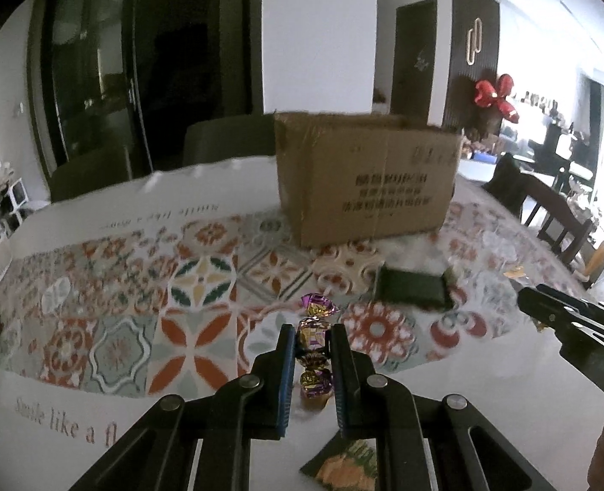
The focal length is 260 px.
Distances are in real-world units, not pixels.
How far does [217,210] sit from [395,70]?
3552 mm

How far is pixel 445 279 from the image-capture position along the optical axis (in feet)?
0.896

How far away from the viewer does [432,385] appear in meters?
0.184

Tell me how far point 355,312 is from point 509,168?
70.3 cm

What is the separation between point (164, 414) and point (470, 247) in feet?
1.361

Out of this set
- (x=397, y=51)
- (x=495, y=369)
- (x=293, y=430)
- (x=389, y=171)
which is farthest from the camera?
(x=397, y=51)

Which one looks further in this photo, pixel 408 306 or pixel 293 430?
pixel 408 306

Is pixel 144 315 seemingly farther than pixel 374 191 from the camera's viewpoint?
No

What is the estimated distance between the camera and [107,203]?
0.504 metres

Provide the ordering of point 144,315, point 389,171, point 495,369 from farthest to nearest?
point 389,171 > point 144,315 > point 495,369

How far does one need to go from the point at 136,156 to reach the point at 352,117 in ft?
4.918

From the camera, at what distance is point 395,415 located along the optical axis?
0.054 m

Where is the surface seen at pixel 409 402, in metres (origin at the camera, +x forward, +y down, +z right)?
(0.058, 0.043, 0.029)

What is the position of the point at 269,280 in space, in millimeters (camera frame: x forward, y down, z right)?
(295, 39, -37)

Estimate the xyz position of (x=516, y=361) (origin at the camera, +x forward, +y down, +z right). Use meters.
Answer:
(0.185, 0.118, 0.227)

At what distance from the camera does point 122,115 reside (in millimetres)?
1150

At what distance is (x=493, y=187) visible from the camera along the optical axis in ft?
2.052

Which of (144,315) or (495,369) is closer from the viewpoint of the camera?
(495,369)

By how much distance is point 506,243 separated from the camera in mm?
351

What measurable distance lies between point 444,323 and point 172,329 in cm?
28.5

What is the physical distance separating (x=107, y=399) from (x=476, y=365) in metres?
0.362

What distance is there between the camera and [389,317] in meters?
0.248

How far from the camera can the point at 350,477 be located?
12.1cm
